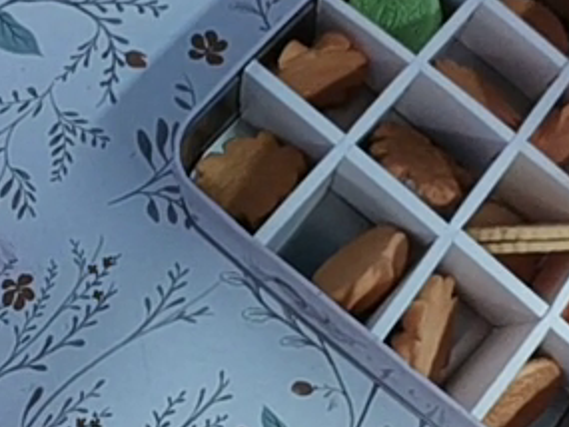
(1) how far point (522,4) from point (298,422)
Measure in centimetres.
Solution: ~20.4 cm
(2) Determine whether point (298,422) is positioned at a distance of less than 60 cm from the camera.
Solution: yep
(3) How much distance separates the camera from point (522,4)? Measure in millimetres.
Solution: ~284 mm
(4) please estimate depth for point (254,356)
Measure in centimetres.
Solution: ~25.6 cm
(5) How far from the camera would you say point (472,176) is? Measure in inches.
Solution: ~9.9 in
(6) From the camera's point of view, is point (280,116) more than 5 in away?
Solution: yep
